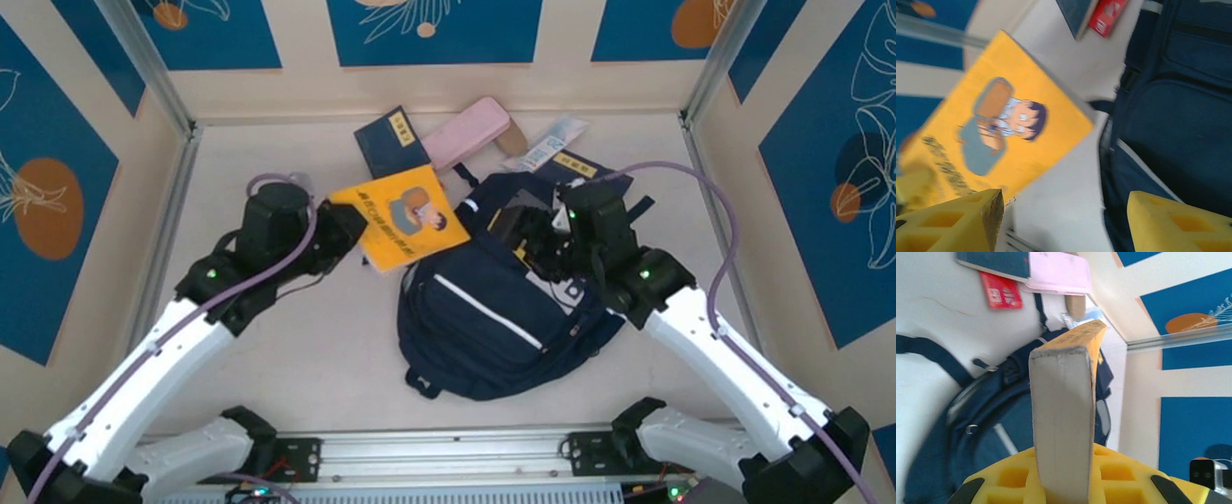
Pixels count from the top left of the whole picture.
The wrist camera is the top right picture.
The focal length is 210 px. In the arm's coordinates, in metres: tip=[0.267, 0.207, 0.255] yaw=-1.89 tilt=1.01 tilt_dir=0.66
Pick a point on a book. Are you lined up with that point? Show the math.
Book: pixel (996, 132)
Where the gripper would land if lowered straight down: (1210, 164)
Gap right in the picture ≈ -0.134 m
Gap up in the picture ≈ 0.030 m
Picture right, in the arm's axes = (cos(yaw), sin(yaw)) = (cos(-1.89), sin(-1.89)) = (-0.314, -0.949)
Picture up, in the arm's axes = (-sin(yaw), cos(yaw)) = (0.949, -0.314)
Move = gap right · picture right + gap up · picture up = -0.134 · (-0.314, -0.949) + 0.030 · (0.949, -0.314) = (0.071, 0.118) m
New position = tip + move = (0.267, 0.207) + (0.071, 0.118) = (0.338, 0.325) m
Distance to move = √(0.071² + 0.118²) = 0.138 m
Lined up (within 0.02 m)? 0.138 ≥ 0.02, so no
